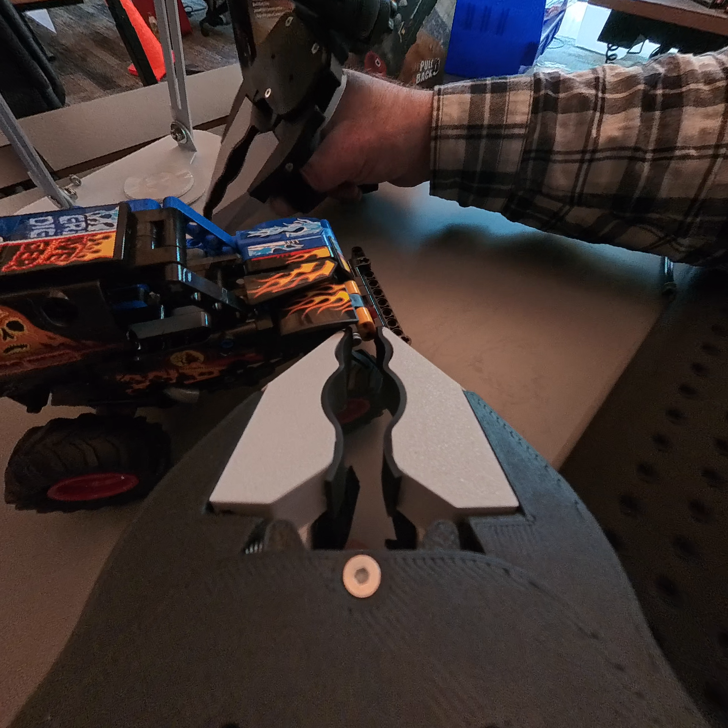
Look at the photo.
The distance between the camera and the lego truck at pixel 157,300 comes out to 0.110m.
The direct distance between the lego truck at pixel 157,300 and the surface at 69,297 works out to 0.023m.
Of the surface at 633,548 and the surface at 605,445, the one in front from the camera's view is the surface at 633,548.
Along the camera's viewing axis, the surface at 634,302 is 0.239m out.
